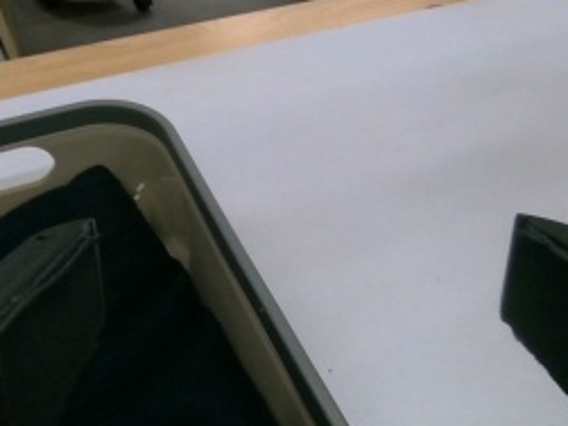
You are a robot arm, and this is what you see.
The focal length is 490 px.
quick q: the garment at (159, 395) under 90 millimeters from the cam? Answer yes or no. No
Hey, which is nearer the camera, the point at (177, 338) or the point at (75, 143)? The point at (177, 338)
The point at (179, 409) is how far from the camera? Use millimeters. 162 millimeters
